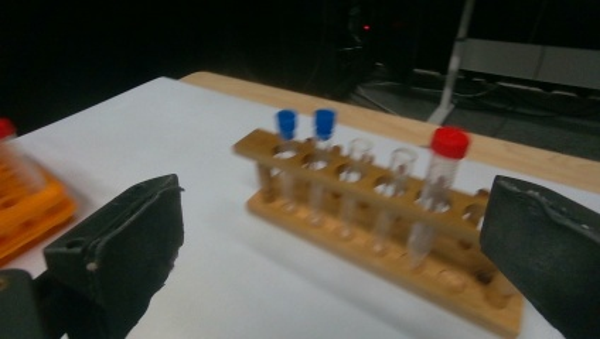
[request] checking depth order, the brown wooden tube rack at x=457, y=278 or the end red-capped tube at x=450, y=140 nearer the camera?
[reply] I'd say the end red-capped tube.
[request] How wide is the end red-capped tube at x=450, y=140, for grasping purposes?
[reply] Something like 2.0cm.
